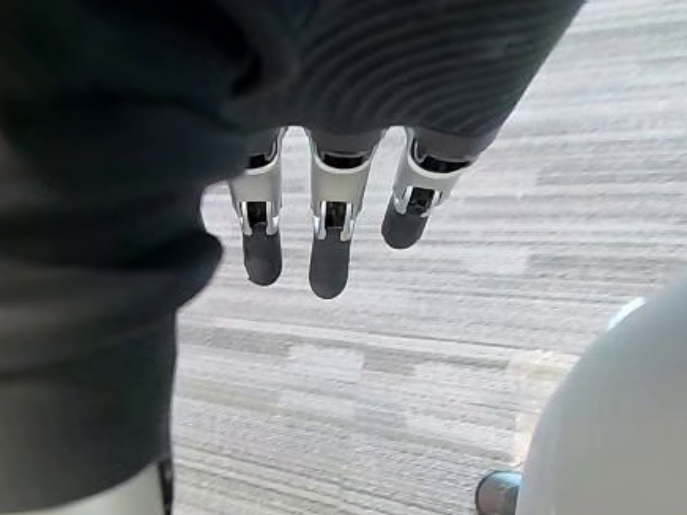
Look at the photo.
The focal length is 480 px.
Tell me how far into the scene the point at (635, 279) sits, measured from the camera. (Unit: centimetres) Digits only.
54.3

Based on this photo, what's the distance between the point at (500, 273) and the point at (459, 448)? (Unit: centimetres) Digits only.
21.0

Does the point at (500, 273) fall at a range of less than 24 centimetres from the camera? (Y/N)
N

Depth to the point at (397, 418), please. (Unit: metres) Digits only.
0.568

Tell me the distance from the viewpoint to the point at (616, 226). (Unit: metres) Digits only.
0.567

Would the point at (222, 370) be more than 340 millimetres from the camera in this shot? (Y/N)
Y

